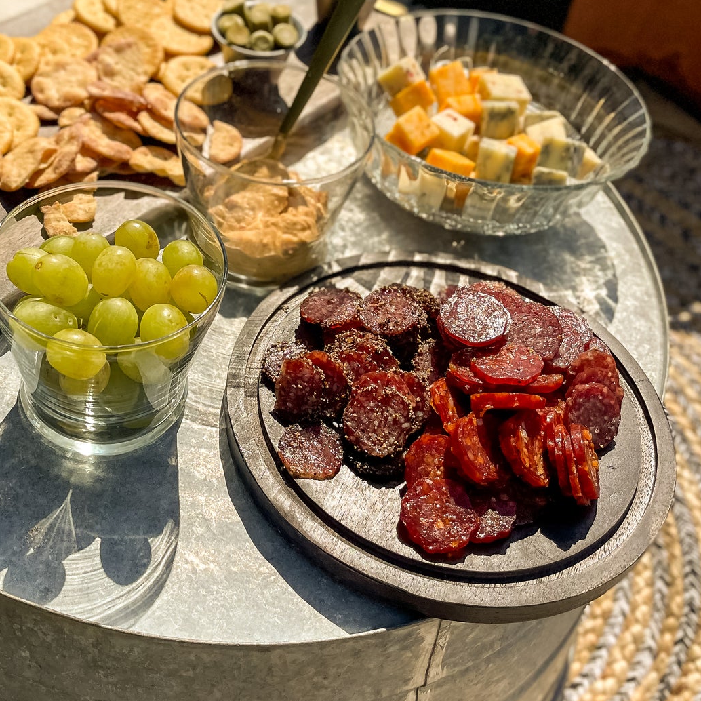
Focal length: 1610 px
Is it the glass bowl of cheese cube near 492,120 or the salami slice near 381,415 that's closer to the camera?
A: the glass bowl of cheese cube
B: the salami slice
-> B
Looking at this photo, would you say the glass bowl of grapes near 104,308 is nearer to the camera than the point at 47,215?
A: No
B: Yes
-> B
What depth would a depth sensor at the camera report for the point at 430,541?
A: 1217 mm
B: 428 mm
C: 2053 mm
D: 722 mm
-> D
